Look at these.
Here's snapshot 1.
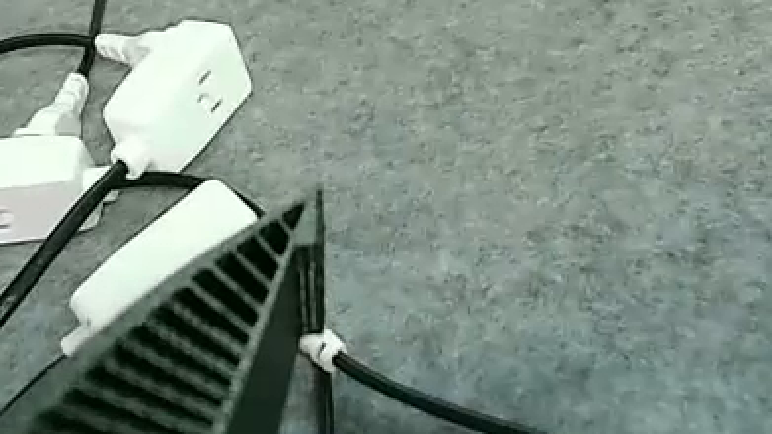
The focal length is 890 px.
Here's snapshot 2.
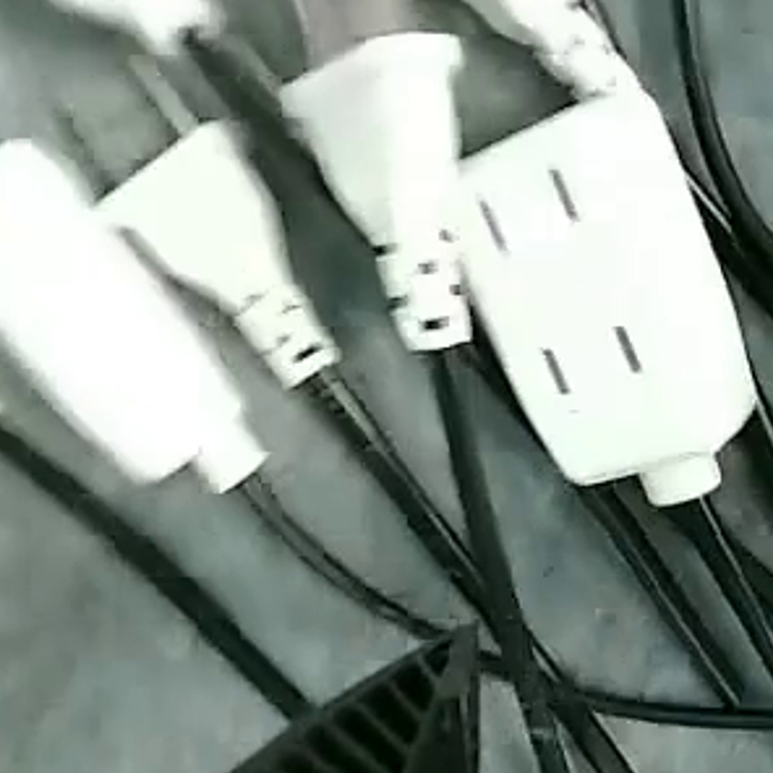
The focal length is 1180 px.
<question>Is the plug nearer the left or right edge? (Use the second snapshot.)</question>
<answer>left</answer>
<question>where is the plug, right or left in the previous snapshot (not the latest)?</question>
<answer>left</answer>
